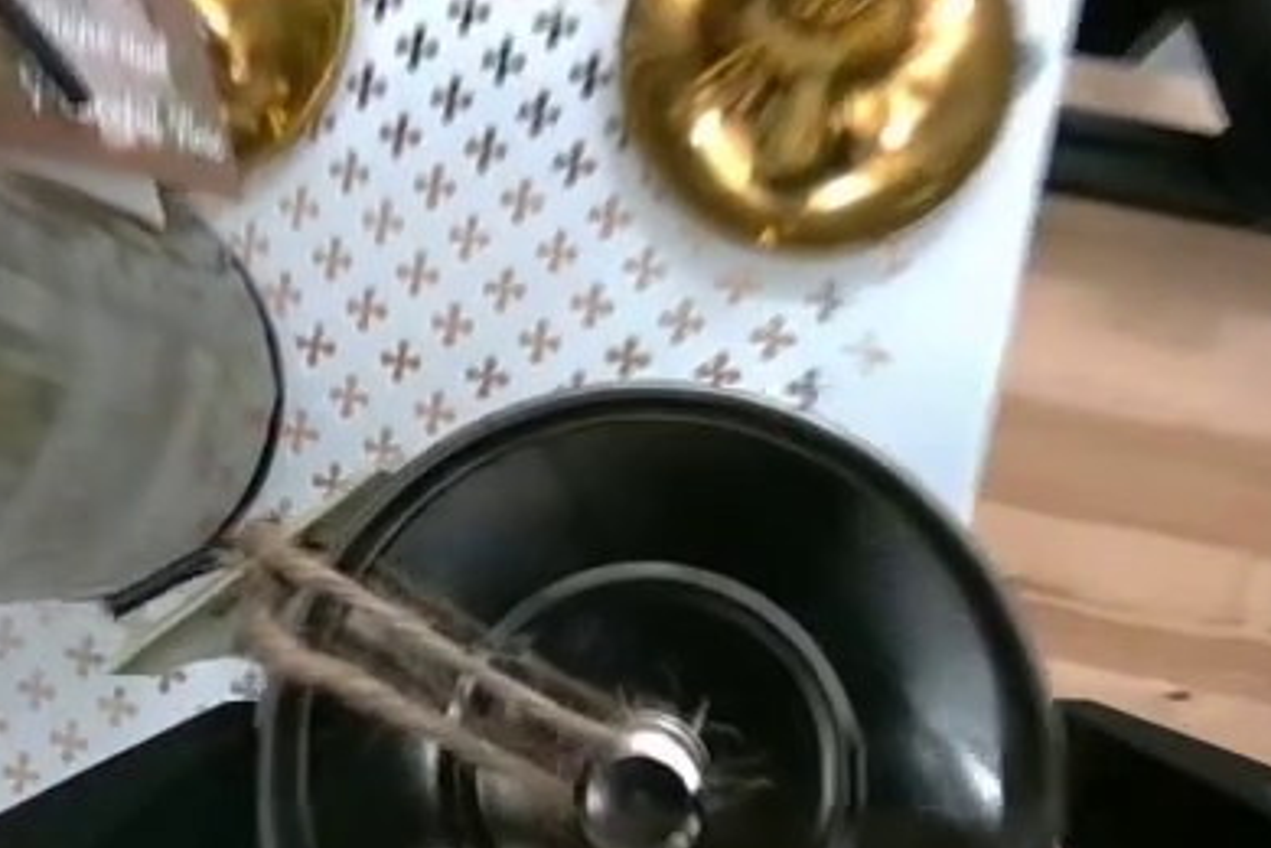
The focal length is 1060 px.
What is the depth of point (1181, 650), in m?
0.326
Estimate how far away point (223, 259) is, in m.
0.183
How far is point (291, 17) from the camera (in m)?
0.183
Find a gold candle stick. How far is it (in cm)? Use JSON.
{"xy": [813, 79], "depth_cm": 17.1}
